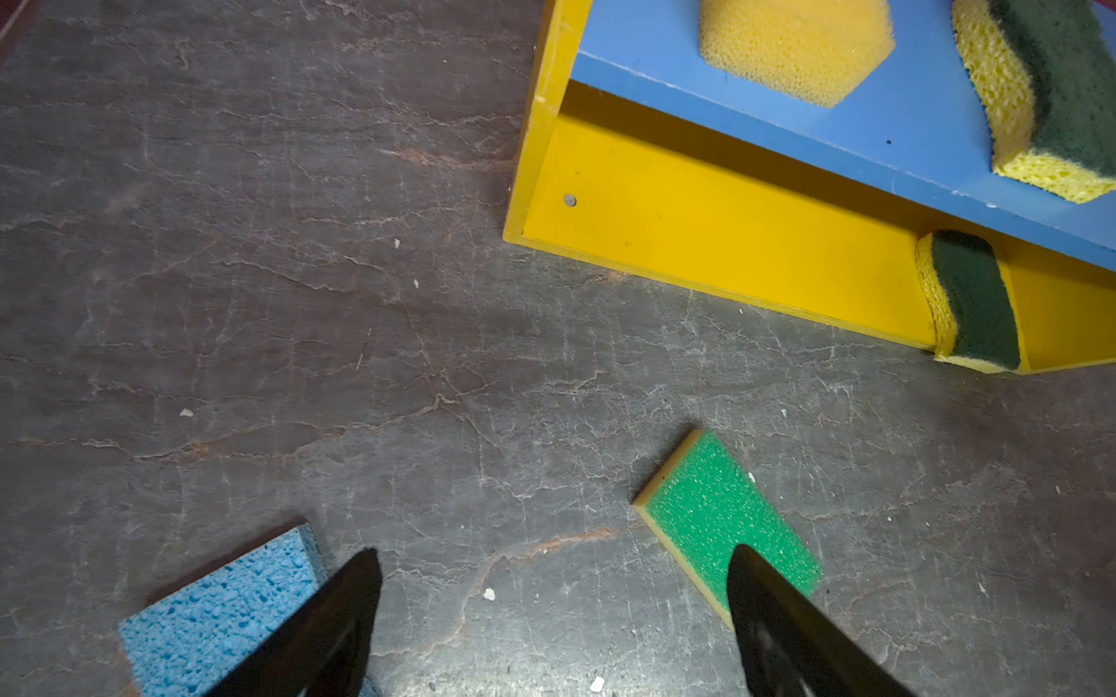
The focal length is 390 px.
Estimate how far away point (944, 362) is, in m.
0.357
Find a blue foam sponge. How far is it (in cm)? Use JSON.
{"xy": [188, 640], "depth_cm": 17.8}
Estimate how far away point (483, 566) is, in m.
0.228
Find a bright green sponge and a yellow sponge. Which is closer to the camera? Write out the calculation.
Bright green sponge: at (703, 506), depth ≈ 24.7 cm
Yellow sponge: at (804, 47), depth ≈ 15.1 cm
Depths: 15.1 < 24.7
Closer: yellow sponge
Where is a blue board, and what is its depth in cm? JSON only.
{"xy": [904, 136], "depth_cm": 18.4}
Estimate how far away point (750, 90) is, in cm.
16.5
